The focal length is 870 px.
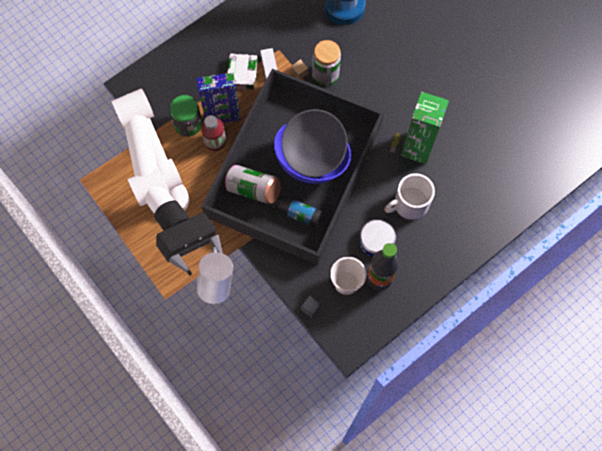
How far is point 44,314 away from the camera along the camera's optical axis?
297.8 cm

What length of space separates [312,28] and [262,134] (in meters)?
0.332

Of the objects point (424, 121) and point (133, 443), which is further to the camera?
point (133, 443)

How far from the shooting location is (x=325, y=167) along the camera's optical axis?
2.078 m

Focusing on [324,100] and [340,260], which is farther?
[324,100]

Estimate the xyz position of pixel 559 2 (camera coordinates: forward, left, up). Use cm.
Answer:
(230.3, -68.5, 59.3)

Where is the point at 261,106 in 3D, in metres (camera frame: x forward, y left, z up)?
(2.179, 0.098, 0.299)

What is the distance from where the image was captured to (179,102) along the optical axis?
2.093 meters

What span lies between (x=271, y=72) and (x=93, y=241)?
1.212m

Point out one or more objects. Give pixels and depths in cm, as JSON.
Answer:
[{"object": "can", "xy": [252, 184], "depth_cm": 203.0}, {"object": "block", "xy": [310, 306], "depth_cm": 199.5}]

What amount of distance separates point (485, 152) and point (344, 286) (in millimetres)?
497

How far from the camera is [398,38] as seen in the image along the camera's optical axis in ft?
7.429

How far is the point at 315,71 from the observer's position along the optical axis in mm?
2166

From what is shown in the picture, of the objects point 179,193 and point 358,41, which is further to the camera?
point 358,41

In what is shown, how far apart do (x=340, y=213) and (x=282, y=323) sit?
0.965 meters

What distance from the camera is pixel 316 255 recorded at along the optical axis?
78.41 inches

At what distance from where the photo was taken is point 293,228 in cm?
208.8

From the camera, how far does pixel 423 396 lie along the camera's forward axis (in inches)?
113.93
